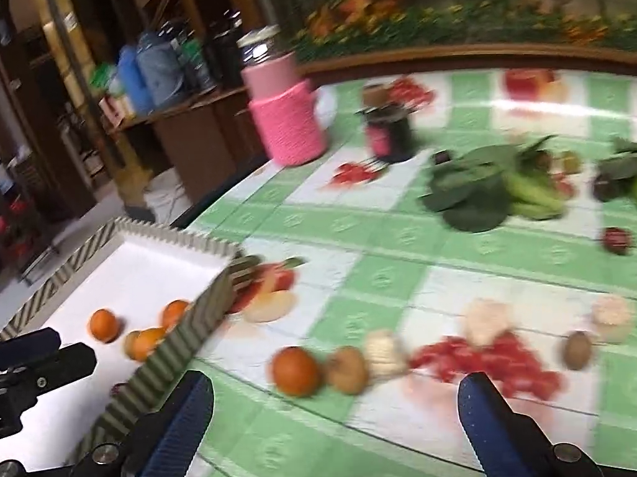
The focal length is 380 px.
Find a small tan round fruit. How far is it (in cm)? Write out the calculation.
Pixel: (346, 371)
Edge pixels: (346, 346), (346, 394)
Apparent span = 394 - 346 = 48 px
True span ≈ 2.7 cm
Distance from the camera = focal length * true span / apparent span = 380 * 2.7 / 48 = 21.4 cm
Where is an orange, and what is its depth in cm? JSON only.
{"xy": [104, 327], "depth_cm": 29.2}
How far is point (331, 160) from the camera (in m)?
0.480
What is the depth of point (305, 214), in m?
0.390
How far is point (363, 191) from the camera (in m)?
0.396
